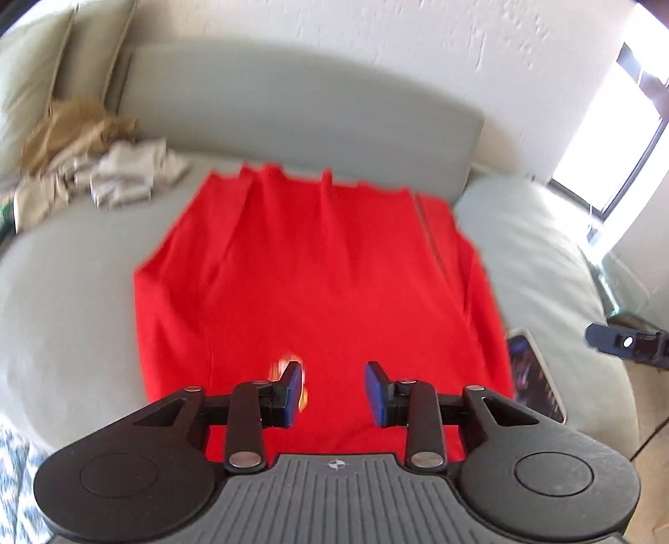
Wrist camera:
If I'm looking through this camera, how far away is the point at 448,112 in inches? Just the number.
Answer:
22.7
The point at 448,112 is how far from the point at 501,314 in inches? Just the number.
Answer:
18.0
What's farther from the viewpoint: the point at 542,439 or the point at 371,303?
Answer:
point at 371,303
I want the one farther from the camera, the point at 501,314 or the point at 506,92.
Answer:
point at 506,92
What's the range from the camera to the point at 164,168 in inches? Just the number.
Answer:
18.1
What is the distance between the camera and the point at 556,145 in inches? Just the number.
Answer:
26.7
Length of the straight line joining the point at 371,303 and the point at 164,168 in inches? Just the number.
Answer:
16.9
Distance between the point at 506,92 and the point at 542,439 please
(Unit: inches) Just the number.
Answer:
34.4
